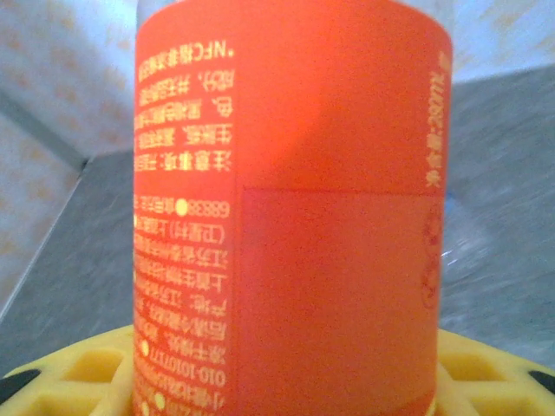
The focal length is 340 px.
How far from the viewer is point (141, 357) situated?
57 millimetres

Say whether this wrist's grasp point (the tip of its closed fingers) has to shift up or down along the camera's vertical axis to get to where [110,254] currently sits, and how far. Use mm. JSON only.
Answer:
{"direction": "down", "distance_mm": 54}

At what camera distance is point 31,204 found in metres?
0.774

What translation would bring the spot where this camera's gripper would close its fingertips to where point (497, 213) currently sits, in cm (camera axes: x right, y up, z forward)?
(25.4, 2.5, 30.3)

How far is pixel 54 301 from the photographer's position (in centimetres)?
59.7

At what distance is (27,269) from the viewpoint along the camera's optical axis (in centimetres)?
69.3

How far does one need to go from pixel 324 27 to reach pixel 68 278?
0.710 metres

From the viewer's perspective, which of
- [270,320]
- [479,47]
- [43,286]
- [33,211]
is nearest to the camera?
[270,320]

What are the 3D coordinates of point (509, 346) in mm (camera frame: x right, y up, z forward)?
(220, -136, 323)

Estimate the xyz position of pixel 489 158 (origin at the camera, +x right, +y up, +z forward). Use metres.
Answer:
(0.272, 0.061, 0.439)

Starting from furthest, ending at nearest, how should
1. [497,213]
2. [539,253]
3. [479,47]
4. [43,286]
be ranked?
1. [43,286]
2. [479,47]
3. [497,213]
4. [539,253]

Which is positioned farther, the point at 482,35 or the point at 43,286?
the point at 43,286

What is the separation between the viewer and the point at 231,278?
4.7 cm

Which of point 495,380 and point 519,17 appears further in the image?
point 519,17

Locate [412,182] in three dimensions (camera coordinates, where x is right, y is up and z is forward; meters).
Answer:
(0.020, 0.003, 0.052)

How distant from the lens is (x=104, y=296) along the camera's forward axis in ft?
1.822

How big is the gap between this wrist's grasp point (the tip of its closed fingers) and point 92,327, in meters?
0.551

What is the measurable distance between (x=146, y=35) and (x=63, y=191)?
94.8 cm

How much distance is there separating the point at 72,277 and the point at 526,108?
0.778 meters

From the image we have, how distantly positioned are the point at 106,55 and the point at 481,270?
674 millimetres

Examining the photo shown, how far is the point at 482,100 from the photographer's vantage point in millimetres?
493

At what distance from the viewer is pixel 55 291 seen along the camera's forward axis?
609 millimetres

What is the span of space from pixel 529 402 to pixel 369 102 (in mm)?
54

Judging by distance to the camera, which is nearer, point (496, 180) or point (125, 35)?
point (496, 180)

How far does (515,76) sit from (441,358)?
0.575 m

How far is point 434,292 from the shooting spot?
56 millimetres

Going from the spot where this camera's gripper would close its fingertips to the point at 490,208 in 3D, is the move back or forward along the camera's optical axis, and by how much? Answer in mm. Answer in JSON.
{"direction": "forward", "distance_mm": 309}
